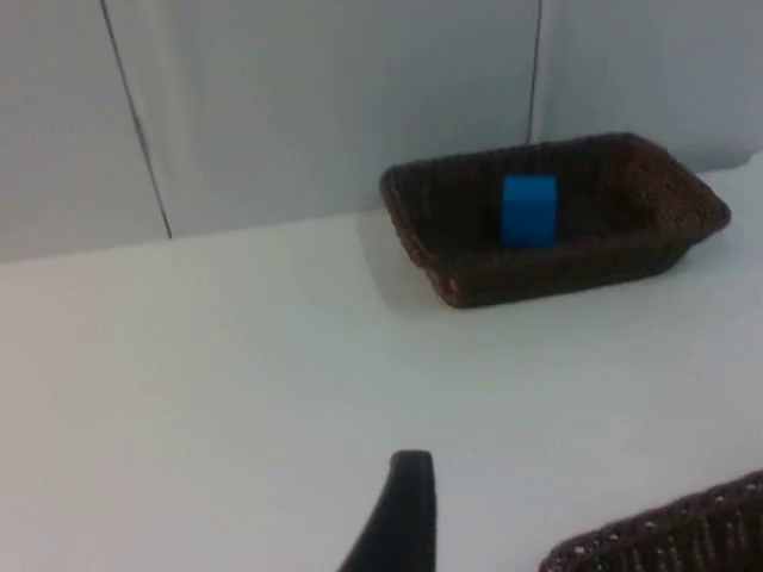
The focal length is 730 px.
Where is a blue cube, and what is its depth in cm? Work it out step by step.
Location: (528, 207)
Edges: (502, 209), (556, 212)
Size in pixels = √((556 − 502)² + (212 − 209)²) = 54 px
Physical size ≈ 4.9 cm
Distance from the camera = focal length × physical size / size in pixels = 730 × 4.9 / 54 = 66.2 cm
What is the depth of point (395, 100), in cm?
73.4
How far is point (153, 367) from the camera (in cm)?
62.4
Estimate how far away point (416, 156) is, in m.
0.780
